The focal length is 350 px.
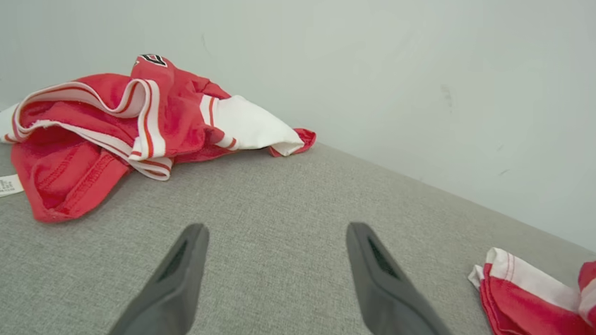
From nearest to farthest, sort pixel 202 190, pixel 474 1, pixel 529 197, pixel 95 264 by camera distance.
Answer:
pixel 95 264, pixel 202 190, pixel 474 1, pixel 529 197

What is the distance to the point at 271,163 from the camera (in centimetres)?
33.5

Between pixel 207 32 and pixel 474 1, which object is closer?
pixel 474 1

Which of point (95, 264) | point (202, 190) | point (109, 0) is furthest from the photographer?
point (109, 0)

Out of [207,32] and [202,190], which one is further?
[207,32]

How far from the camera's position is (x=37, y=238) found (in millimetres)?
186

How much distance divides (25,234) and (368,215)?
0.252m

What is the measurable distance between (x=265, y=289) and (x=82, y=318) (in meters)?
0.099

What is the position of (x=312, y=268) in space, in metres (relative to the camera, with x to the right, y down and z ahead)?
(0.009, 0.068, 0.235)

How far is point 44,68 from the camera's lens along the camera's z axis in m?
0.660

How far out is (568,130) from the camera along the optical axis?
591 millimetres

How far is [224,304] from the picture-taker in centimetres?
19.0

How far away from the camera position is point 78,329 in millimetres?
154

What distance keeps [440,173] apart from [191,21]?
51.1 cm

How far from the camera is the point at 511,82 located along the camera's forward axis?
0.570m

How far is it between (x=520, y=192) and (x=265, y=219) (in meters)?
0.573

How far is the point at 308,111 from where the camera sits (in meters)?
0.632

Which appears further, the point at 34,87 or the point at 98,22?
the point at 34,87

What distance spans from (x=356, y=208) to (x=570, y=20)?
46.2cm

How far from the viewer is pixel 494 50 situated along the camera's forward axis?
1.813 feet

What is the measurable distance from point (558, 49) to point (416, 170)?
27.1cm

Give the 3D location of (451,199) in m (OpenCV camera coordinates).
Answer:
(0.178, 0.038, 0.423)

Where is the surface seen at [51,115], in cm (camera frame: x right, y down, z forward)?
(-17.9, -3.8, 23.8)
